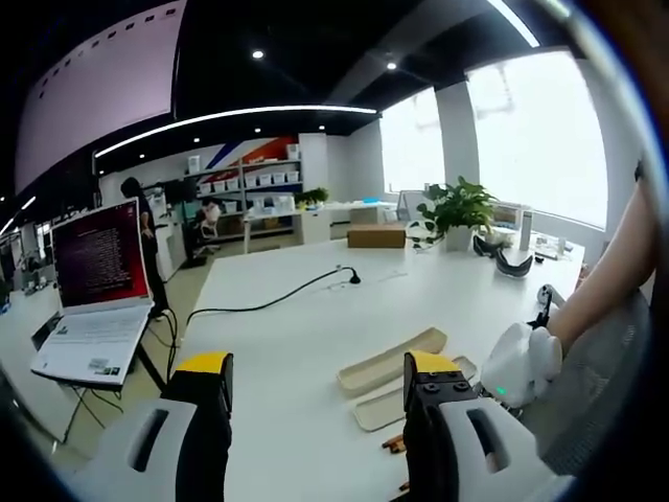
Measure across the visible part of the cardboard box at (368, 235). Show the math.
Actual span: about 29.1 cm
Opposite edges: (348, 235), (405, 235)
Span in pixels = 405 - 348 = 57 px
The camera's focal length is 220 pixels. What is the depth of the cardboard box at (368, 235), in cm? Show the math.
Depth = focal length * actual span / span in pixels = 220 * 29.1 / 57 = 112.3 cm
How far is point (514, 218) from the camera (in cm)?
167.6
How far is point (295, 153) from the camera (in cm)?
571.3
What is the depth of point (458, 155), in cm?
267.8
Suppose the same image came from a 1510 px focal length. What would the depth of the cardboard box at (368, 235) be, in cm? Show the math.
Depth = focal length * actual span / span in pixels = 1510 * 29.1 / 57 = 770.9 cm
